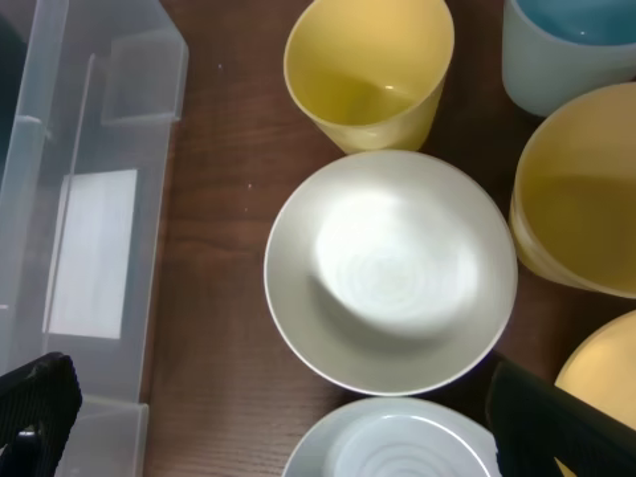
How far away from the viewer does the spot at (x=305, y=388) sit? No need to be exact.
26 centimetres
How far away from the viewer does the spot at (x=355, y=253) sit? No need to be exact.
26 centimetres
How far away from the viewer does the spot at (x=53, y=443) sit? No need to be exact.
8 centimetres
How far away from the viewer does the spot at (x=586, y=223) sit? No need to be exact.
23 centimetres
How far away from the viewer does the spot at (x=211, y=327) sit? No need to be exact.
28 centimetres
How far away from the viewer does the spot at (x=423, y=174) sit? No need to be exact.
23 centimetres
